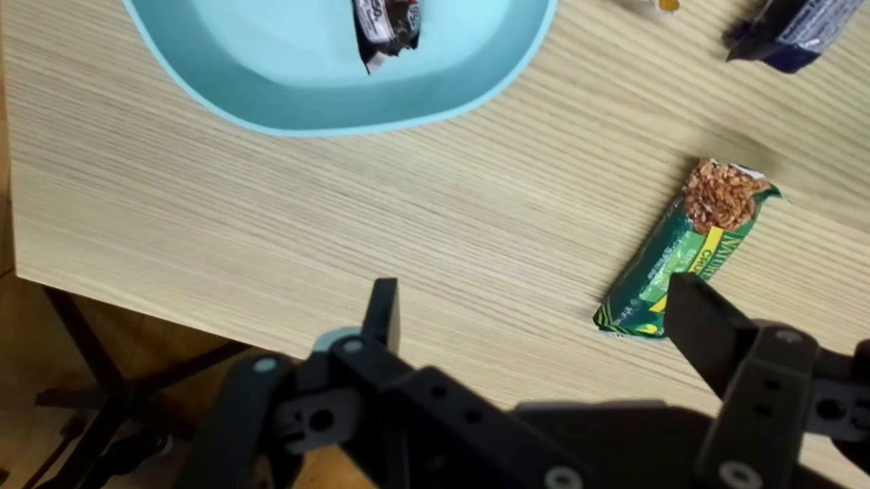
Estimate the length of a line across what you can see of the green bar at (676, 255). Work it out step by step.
True span ≈ 12.4 cm
Edge pixels: (614, 332), (748, 168)
Span in pixels = √((748 − 614)² + (332 − 168)²) = 212 px
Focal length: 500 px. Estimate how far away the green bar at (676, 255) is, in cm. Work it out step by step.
Depth = focal length × true span ÷ span in pixels = 500 × 12.4 ÷ 212 = 29.2 cm
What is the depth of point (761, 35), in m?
0.231
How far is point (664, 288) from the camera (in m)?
0.297
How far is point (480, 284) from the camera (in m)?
0.330
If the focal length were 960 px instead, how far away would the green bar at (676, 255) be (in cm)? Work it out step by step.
Depth = focal length × true span ÷ span in pixels = 960 × 12.4 ÷ 212 = 56.2 cm
